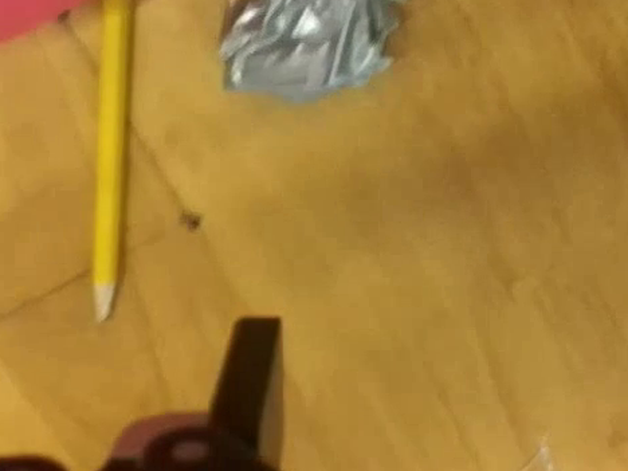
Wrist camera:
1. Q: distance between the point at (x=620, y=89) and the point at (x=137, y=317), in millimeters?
My estimate is 157 millimeters.
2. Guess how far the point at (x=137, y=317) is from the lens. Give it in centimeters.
The camera is 30.2 centimeters from the point at (x=137, y=317).
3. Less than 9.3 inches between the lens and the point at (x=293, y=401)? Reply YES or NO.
NO
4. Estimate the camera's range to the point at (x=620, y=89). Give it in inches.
I'd say 10.7 inches.
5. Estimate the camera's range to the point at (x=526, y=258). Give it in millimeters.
Close to 292 millimeters.
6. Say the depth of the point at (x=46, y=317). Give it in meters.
0.302 meters.
